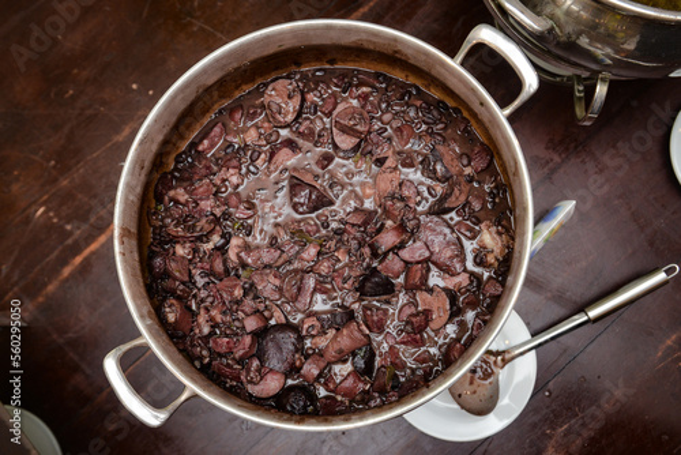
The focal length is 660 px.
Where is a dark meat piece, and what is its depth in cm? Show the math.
Position in the image: (443, 244)
Endpoints: (425, 215), (459, 271)
Size in the image = √((459 − 425)² + (271 − 215)²) = 66 px
Real size ≈ 6.5 cm
Distance = focal length × real size ÷ size in the image = 660 × 6.5 ÷ 66 = 65.0 cm
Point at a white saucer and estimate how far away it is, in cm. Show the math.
Position in the image: (508, 397)
Endpoints: (433, 436), (534, 353)
Size in the image = √((534 − 433)² + (436 − 353)²) = 131 px
Real size ≈ 14.4 cm
Distance = focal length × real size ÷ size in the image = 660 × 14.4 ÷ 131 = 72.5 cm
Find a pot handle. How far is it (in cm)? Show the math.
Position in the image: (132, 395)
Endpoints: (106, 354), (165, 420)
Size in the image = √((165 − 106)² + (420 − 354)²) = 89 px
Real size ≈ 7.9 cm
Distance = focal length × real size ÷ size in the image = 660 × 7.9 ÷ 89 = 58.6 cm
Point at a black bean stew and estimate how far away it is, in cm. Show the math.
Position in the image: (330, 240)
Endpoints: (158, 314), (499, 172)
Size in the image = √((499 − 158)² + (314 − 172)²) = 369 px
Real size ≈ 37.6 cm
Distance = focal length × real size ÷ size in the image = 660 × 37.6 ÷ 369 = 67.3 cm
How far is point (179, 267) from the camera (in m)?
0.671
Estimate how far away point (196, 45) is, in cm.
75.5
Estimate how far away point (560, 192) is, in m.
0.738
